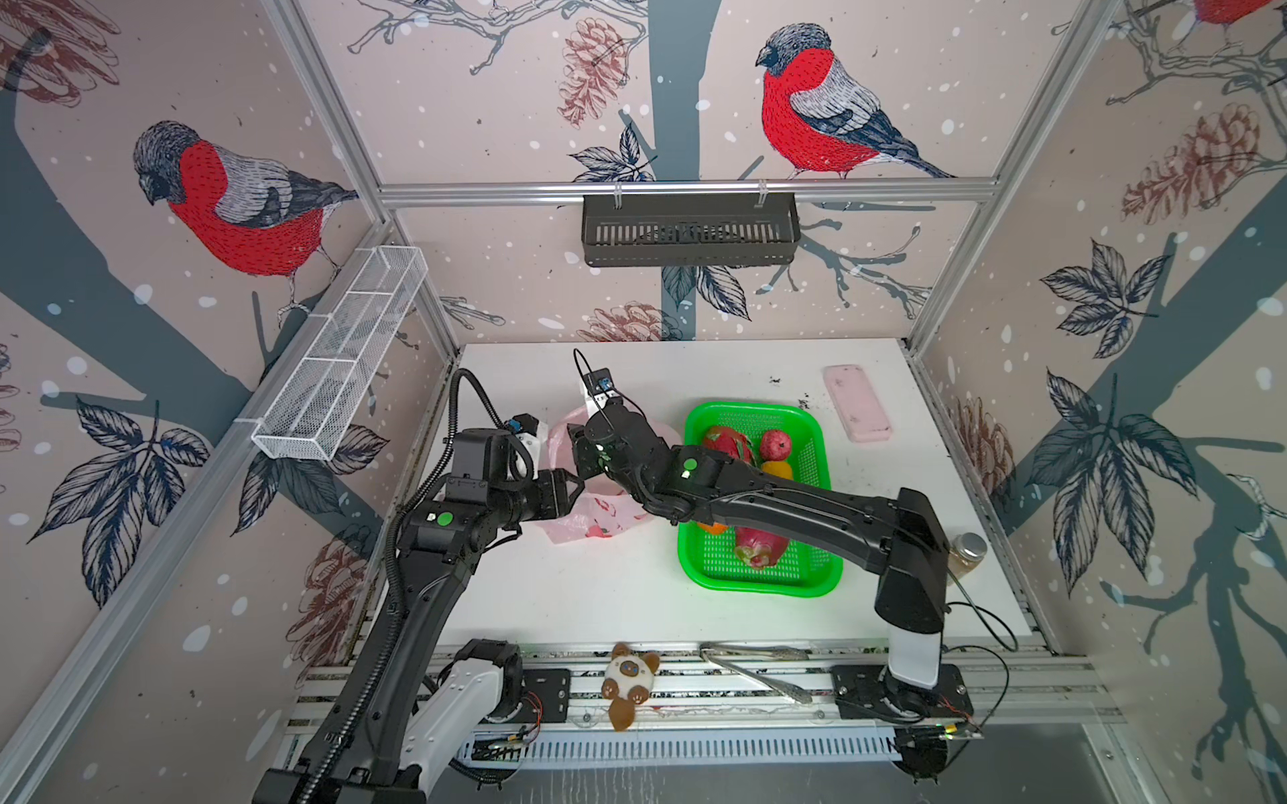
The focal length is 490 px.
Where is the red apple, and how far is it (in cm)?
(775, 443), 97.2 cm
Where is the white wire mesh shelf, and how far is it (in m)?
(348, 338), 0.827 m
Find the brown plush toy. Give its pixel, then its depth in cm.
(629, 677), 73.6 cm
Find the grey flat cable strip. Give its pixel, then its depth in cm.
(712, 650), 79.9 cm
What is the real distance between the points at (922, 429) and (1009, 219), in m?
0.459
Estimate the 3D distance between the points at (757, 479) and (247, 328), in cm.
73.9
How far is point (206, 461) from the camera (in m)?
0.606
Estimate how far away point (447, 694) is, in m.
0.565
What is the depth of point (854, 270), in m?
1.141
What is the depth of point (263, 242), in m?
0.723
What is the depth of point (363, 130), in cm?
89.1
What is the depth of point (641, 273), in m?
1.153
